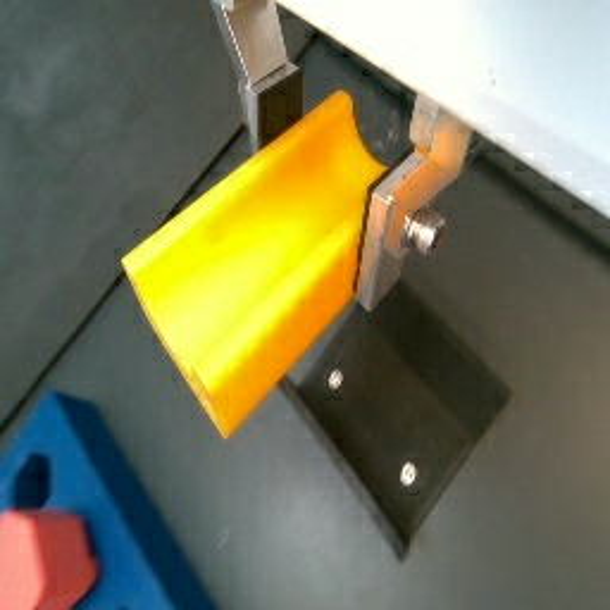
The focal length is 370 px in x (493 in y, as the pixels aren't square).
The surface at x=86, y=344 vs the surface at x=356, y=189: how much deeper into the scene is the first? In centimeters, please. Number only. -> 24.7
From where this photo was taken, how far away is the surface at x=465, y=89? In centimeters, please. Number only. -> 6.9
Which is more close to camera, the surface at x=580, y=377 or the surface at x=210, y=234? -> surface at x=210, y=234
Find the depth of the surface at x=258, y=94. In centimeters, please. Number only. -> 13.3
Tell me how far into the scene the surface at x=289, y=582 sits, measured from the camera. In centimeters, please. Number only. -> 28.0
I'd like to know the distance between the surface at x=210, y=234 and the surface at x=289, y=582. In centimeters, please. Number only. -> 23.5
